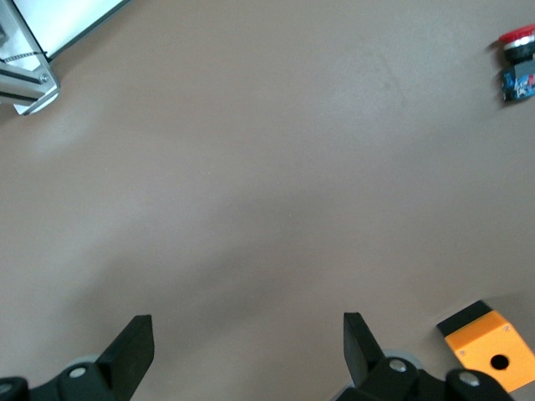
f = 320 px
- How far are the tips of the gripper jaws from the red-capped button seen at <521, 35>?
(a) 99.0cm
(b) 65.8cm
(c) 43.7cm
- c
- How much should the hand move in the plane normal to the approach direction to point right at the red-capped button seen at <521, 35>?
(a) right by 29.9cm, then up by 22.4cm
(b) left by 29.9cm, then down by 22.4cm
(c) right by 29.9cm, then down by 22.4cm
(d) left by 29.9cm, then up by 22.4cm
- a
